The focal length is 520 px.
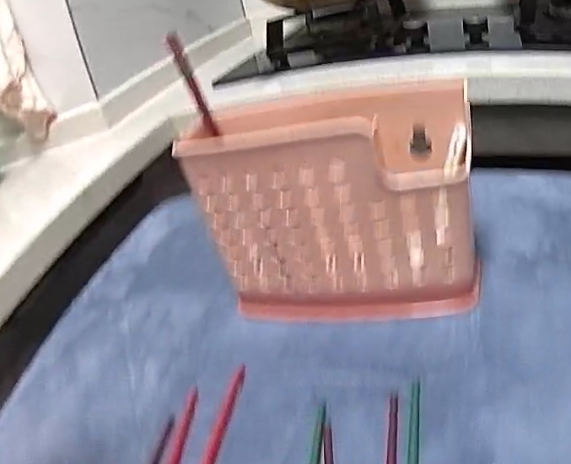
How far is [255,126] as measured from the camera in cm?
38.2

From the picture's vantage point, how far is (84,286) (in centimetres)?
64.5

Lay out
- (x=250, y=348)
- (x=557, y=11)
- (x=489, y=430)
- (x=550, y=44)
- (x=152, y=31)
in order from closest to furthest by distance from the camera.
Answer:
(x=489, y=430)
(x=250, y=348)
(x=550, y=44)
(x=557, y=11)
(x=152, y=31)

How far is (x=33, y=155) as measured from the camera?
962 mm

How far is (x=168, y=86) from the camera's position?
1.006 metres

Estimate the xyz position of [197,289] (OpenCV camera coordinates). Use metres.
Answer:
(-0.080, 0.049, 0.468)

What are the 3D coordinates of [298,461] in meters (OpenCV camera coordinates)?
(0.004, 0.132, 0.284)

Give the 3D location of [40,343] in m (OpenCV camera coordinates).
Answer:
(-0.303, 0.112, 0.576)

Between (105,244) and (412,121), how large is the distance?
48.2 cm

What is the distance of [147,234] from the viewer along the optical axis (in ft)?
1.943

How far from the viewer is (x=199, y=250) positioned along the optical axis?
52.6 centimetres

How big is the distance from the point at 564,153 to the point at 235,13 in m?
0.923

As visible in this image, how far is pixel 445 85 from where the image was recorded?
1.044ft

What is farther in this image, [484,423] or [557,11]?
[557,11]

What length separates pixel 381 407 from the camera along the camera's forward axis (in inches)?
11.76

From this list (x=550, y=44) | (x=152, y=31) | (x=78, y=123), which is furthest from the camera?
(x=152, y=31)

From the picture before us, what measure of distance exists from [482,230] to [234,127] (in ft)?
0.714

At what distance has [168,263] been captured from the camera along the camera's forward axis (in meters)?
0.524

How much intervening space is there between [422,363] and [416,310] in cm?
4.7

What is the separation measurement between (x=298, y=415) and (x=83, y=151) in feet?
2.156

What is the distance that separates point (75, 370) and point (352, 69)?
545 millimetres

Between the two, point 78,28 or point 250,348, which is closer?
point 250,348

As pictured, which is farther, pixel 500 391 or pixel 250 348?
pixel 250 348
